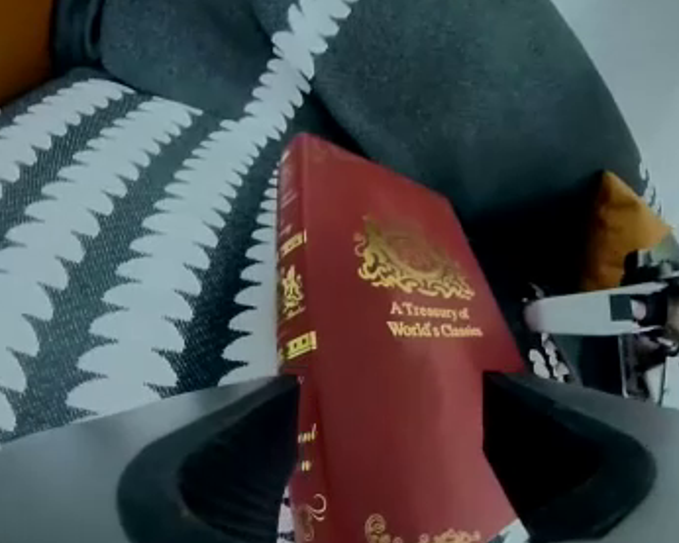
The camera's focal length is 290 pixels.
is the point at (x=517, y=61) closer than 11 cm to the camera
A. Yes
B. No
B
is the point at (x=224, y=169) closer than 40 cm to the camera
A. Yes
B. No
A
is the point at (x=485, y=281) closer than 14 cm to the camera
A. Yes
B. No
B
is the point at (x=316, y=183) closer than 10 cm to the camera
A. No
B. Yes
A
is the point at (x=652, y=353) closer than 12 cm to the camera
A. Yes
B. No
B
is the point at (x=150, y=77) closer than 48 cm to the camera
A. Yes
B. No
A
